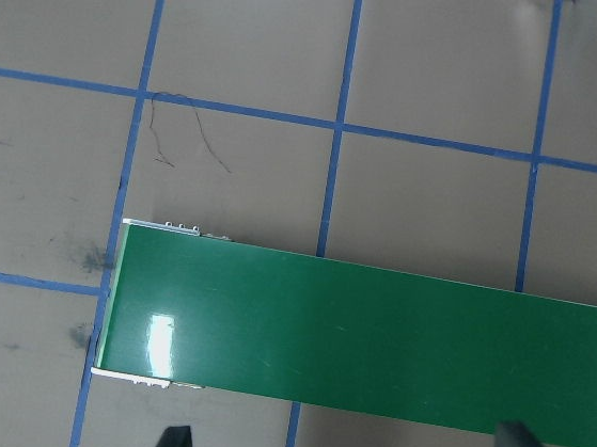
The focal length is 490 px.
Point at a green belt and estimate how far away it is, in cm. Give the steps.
Location: (362, 342)
Endpoints: (367, 413), (393, 271)
Size in pixels = √((393 − 367)² + (413 − 271)²) = 144 px
True size ≈ 14.7 cm
Depth = focal length × true size ÷ size in pixels = 490 × 14.7 ÷ 144 = 50.0 cm
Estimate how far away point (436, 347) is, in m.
0.511
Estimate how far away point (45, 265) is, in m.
0.571
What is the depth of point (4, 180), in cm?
57.8
